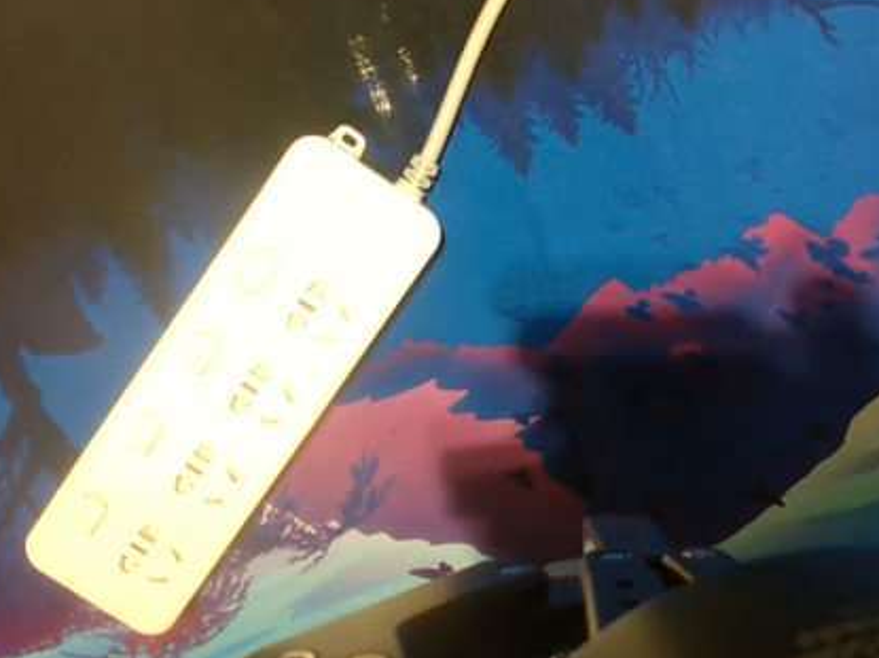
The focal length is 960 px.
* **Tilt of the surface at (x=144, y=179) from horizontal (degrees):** 0
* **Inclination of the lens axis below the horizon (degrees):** 80
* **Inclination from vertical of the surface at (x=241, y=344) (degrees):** 88
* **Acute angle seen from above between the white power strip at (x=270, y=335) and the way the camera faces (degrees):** 33
